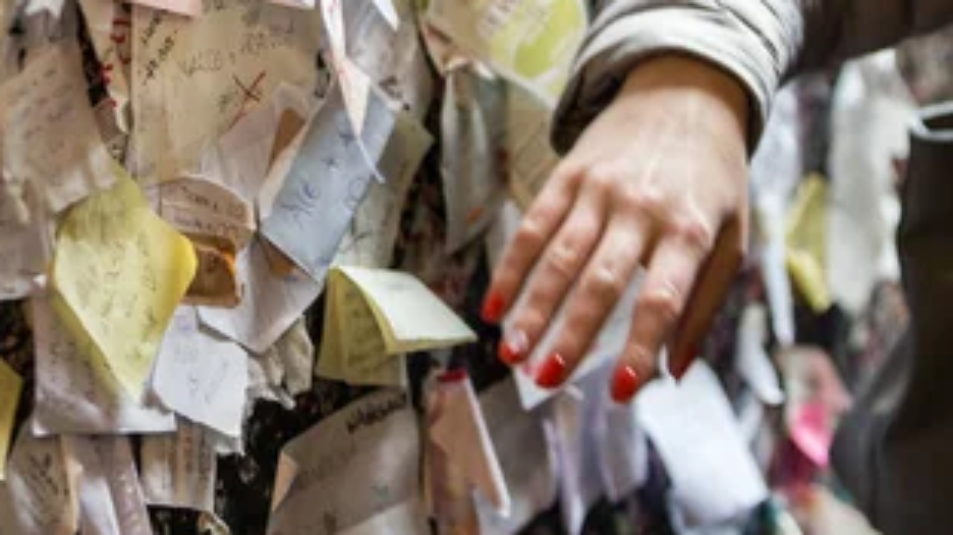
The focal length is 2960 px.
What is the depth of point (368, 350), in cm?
141.9
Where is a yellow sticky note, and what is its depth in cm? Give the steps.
Location: (123, 276)
Edges: (120, 175), (138, 395)
Span in pixels = sqrt((138 - 120)^2 + (395 - 175)^2) = 221 px
Actual span ≈ 9.3 cm
Distance = focal length * actual span / span in pixels = 2960 * 9.3 / 221 = 124.6 cm
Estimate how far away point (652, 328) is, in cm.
131.2
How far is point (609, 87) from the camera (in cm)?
142.5
